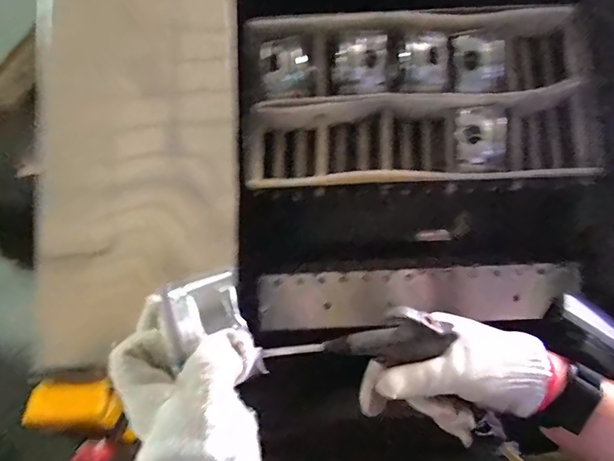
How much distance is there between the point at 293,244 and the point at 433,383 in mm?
469

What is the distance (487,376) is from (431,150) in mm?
334

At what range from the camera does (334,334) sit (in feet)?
1.911

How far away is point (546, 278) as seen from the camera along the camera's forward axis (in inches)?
21.82

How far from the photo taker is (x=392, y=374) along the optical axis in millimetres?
324

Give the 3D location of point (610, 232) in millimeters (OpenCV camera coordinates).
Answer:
(376, 2, 527)

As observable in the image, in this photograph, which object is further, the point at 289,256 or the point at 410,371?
the point at 289,256

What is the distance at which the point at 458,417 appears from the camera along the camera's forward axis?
1.080ft

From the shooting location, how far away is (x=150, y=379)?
294mm

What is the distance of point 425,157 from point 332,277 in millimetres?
198

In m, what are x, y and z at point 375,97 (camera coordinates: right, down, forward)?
(0.085, -0.165, 0.536)

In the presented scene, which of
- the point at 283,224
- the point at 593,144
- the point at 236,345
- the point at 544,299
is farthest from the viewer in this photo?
the point at 283,224

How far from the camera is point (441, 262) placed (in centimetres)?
73.0

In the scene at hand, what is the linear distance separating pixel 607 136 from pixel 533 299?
0.217 metres

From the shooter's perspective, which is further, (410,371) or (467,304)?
(467,304)

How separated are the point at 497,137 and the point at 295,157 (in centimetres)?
25.5

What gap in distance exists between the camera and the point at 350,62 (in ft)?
1.702

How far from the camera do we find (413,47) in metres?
0.512

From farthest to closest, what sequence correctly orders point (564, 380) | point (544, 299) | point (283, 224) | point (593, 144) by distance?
point (283, 224) > point (544, 299) > point (593, 144) > point (564, 380)

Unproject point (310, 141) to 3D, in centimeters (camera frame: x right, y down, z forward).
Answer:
(0.5, -11.8, 58.0)

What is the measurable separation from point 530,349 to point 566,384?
32mm

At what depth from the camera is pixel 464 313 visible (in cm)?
58.2

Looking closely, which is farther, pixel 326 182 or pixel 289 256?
pixel 289 256
